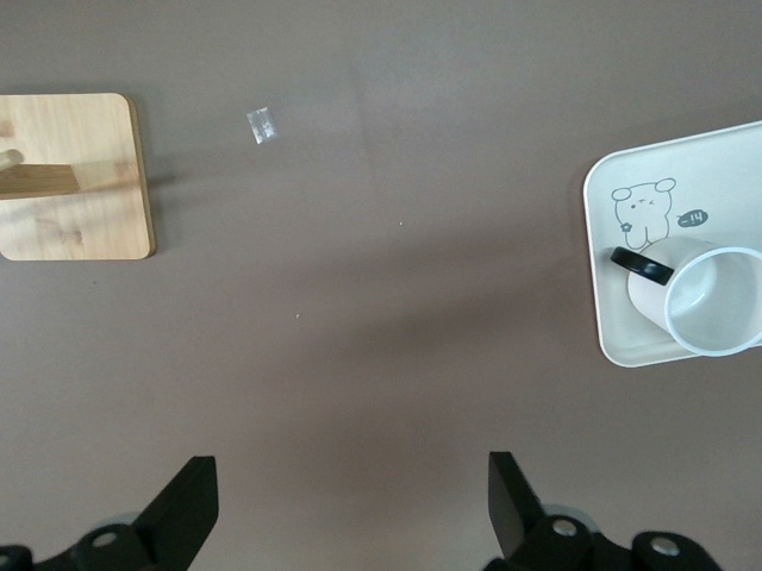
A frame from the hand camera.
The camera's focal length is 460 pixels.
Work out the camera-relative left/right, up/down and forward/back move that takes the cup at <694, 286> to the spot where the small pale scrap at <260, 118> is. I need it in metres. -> left by 0.425, up by 0.160, back by 0.013
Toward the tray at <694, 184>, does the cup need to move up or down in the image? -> up
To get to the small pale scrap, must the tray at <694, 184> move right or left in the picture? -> left
